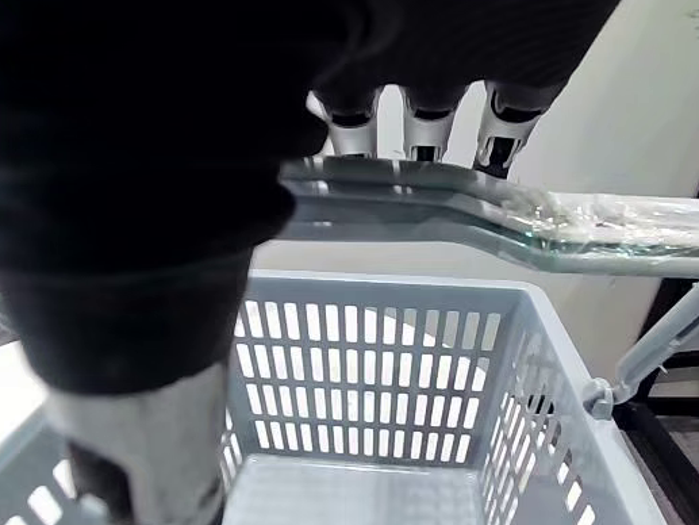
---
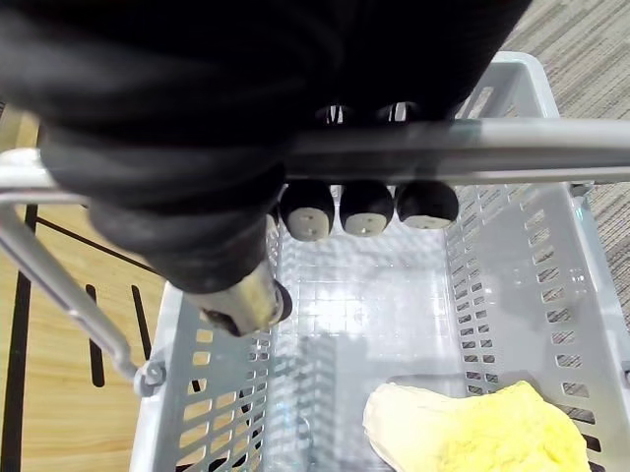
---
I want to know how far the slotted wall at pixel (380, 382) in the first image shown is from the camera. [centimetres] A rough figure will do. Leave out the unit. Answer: 34
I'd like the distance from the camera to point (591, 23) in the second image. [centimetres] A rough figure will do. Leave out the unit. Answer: 69
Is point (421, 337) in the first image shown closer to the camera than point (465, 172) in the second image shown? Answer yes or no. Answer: no
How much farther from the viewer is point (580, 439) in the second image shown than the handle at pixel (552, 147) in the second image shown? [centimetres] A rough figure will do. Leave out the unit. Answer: 9
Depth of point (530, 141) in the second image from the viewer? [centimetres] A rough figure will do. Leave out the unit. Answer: 7
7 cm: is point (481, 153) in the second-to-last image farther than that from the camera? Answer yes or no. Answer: yes
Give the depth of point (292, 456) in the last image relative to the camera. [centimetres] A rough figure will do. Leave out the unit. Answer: 31
